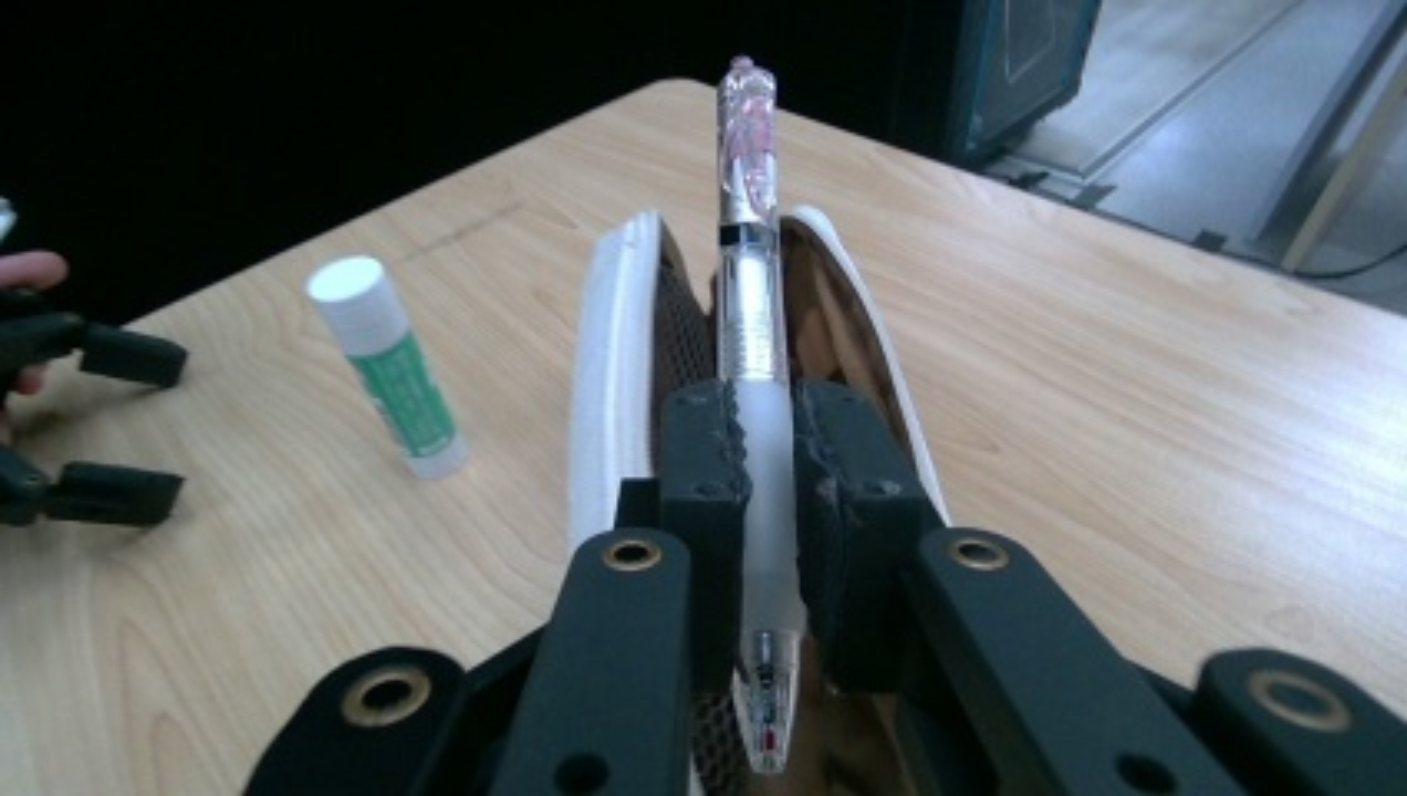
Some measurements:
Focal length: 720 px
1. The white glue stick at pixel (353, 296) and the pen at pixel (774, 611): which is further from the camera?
The white glue stick sits farther back.
